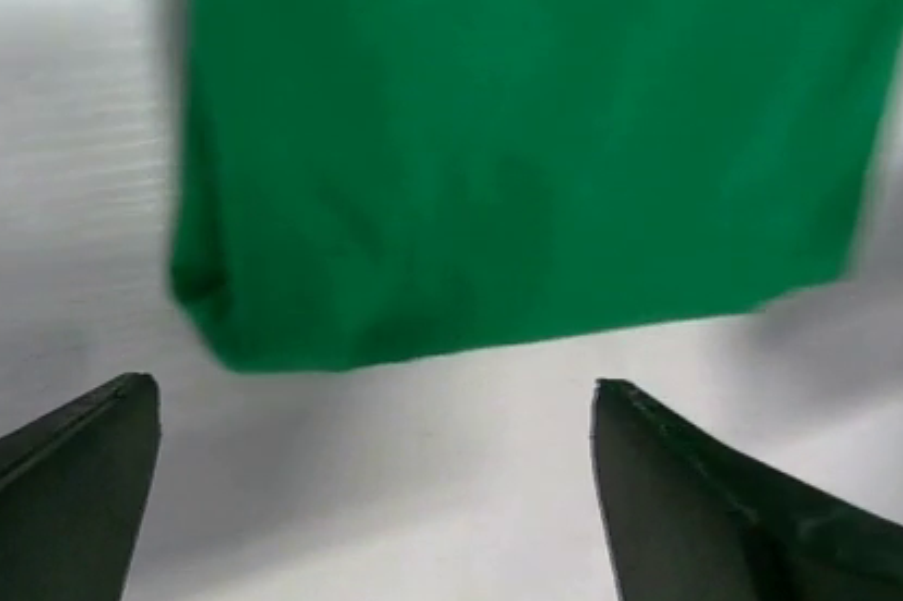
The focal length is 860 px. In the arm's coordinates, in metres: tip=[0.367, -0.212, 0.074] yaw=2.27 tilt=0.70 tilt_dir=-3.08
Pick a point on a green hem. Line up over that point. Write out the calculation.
Green hem: at (532, 327)
Where the gripper would land: (283, 310)
Offset right in the picture ≈ 0.067 m
Offset up in the picture ≈ -0.016 m
Picture right, in the arm's axes = (cos(yaw), sin(yaw)) = (cos(2.27), sin(2.27)) = (-0.644, 0.765)
Picture up, in the arm's axes = (-sin(yaw), cos(yaw)) = (-0.765, -0.644)
Move = offset right × picture right + offset up × picture up = 0.067 × (-0.644, 0.765) + (-0.016) × (-0.765, -0.644) = (-0.031, 0.062) m
Goal = tip + move = (0.367, -0.212) + (-0.031, 0.062) = (0.336, -0.150) m
Length of the move = √((-0.031)² + 0.062²) = 0.069 m
Lined up before the move (within 0.02 m)? 0.069 ≥ 0.02, so no
